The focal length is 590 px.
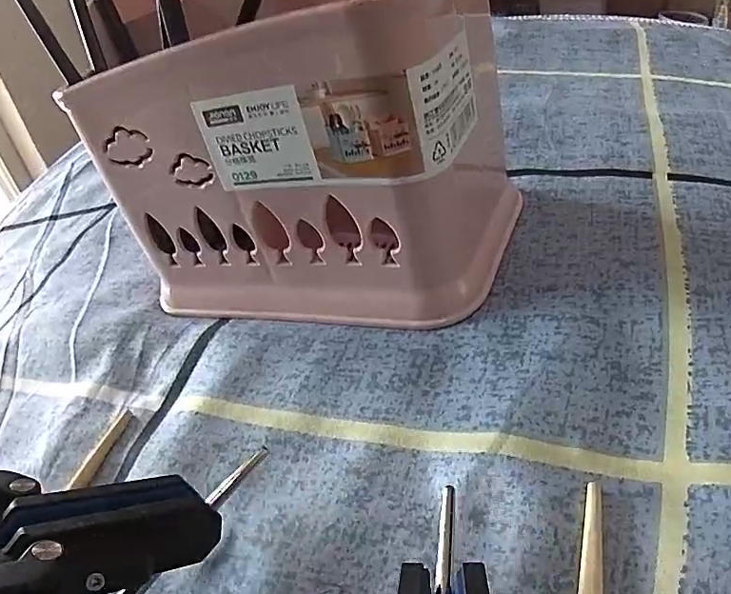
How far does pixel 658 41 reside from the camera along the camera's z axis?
0.392m

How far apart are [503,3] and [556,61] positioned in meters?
1.128

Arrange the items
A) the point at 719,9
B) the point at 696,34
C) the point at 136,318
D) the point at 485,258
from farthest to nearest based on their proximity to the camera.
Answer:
the point at 719,9
the point at 696,34
the point at 136,318
the point at 485,258

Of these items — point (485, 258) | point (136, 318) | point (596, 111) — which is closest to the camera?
point (485, 258)

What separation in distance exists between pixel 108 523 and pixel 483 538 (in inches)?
3.51

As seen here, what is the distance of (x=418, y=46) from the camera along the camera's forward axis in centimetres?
14.5

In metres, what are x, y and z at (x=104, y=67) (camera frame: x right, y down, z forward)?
(-0.107, -0.099, 0.212)

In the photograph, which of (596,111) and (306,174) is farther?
(596,111)

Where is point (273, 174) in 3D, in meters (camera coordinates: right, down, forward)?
(-0.029, -0.040, 0.183)

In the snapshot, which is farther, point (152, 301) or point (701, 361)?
point (152, 301)

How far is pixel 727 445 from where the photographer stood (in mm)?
129

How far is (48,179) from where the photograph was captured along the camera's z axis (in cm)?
49.9

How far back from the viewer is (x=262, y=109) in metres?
0.167

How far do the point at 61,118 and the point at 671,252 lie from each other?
1.491m

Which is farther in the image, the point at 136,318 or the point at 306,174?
the point at 136,318

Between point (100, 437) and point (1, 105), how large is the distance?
1376mm

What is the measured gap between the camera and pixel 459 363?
7.06 inches

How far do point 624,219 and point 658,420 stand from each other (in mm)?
101

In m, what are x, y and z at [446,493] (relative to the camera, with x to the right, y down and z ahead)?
(0.020, 0.049, 0.140)

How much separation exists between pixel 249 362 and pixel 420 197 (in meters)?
0.082

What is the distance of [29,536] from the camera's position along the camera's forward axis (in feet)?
0.349

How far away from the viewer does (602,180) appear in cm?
24.2

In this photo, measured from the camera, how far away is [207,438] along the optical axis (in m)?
0.180
